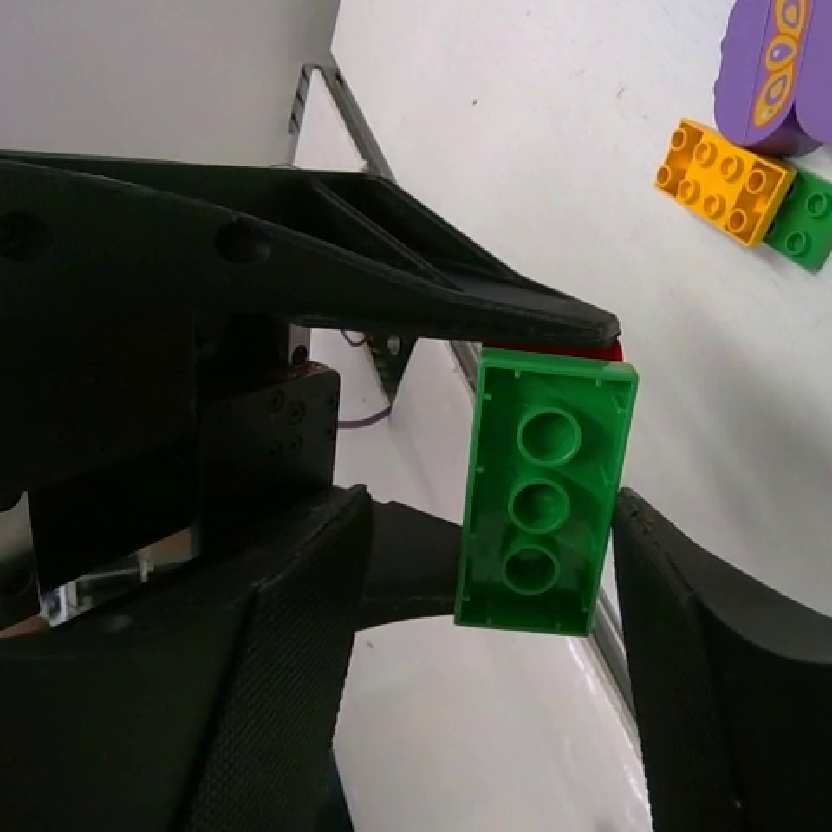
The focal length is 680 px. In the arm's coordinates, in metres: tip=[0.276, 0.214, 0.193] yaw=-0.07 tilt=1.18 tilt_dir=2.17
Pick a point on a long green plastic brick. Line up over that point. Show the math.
Long green plastic brick: pixel (552, 420)
Going straight down, the gripper lands at: (491, 501)
Offset right in the image ~ 0.013 m
Offset up in the image ~ 0.019 m
Image right, in the arm's axes = (cos(yaw), sin(yaw)) = (cos(-0.07), sin(-0.07)) = (0.998, -0.070)
Image up, in the arm's axes = (-sin(yaw), cos(yaw)) = (0.070, 0.998)
Move = offset right * image right + offset up * image up = 0.013 * (0.998, -0.070) + 0.019 * (0.070, 0.998) = (0.014, 0.018) m
Target = tip + move = (0.276, 0.214) + (0.014, 0.018) = (0.290, 0.232) m
Length of the move = sqrt(0.014**2 + 0.018**2) = 0.023 m
Lined up to begin with (within 0.02 m)? 0.023 >= 0.02, so no
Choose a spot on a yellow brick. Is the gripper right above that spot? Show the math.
Yellow brick: pixel (725, 182)
Going straight down, the gripper lands at: (491, 501)
Offset right in the image ~ -0.065 m, ignoring height (the point only appears right of the landing spot because of the viewpoint)
Offset up in the image ~ 0.108 m
Image right, in the arm's axes = (cos(yaw), sin(yaw)) = (cos(-0.07), sin(-0.07)) = (0.998, -0.070)
Image up, in the arm's axes = (-sin(yaw), cos(yaw)) = (0.070, 0.998)
Move = offset right * image right + offset up * image up = -0.065 * (0.998, -0.070) + 0.108 * (0.070, 0.998) = (-0.057, 0.112) m
Target = tip + move = (0.276, 0.214) + (-0.057, 0.112) = (0.219, 0.326) m
Length of the move = sqrt((-0.057)**2 + 0.112**2) = 0.126 m
Lined up (within 0.02 m)? 0.126 >= 0.02, so no
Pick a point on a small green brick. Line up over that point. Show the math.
Small green brick: pixel (810, 221)
Going straight down, the gripper lands at: (491, 501)
Offset right in the image ~ -0.037 m, ignoring height (the point only appears right of the landing spot because of the viewpoint)
Offset up in the image ~ 0.090 m
Image right, in the arm's axes = (cos(yaw), sin(yaw)) = (cos(-0.07), sin(-0.07)) = (0.998, -0.070)
Image up, in the arm's axes = (-sin(yaw), cos(yaw)) = (0.070, 0.998)
Move = offset right * image right + offset up * image up = -0.037 * (0.998, -0.070) + 0.090 * (0.070, 0.998) = (-0.031, 0.092) m
Target = tip + move = (0.276, 0.214) + (-0.031, 0.092) = (0.245, 0.306) m
Length of the move = sqrt((-0.031)**2 + 0.092**2) = 0.097 m
Lined up to begin with (within 0.02 m)? 0.097 >= 0.02, so no
